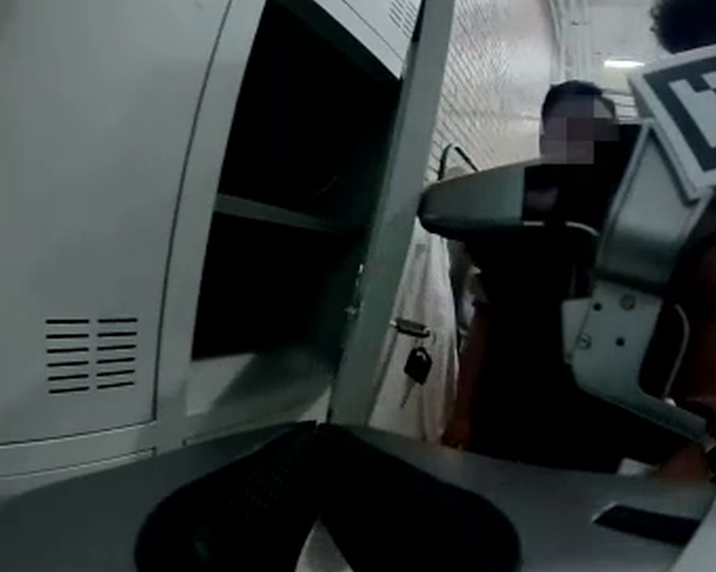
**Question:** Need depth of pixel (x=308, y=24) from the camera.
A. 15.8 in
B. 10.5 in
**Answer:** B. 10.5 in

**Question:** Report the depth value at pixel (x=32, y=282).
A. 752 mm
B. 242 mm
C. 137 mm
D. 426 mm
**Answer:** C. 137 mm

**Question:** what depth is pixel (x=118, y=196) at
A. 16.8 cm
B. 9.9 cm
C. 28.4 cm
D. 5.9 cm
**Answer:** A. 16.8 cm

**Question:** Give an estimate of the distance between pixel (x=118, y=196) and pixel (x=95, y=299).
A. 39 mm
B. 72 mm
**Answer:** B. 72 mm

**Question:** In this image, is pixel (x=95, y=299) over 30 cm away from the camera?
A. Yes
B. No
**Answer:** B. No

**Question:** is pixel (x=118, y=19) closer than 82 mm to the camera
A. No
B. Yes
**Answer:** A. No

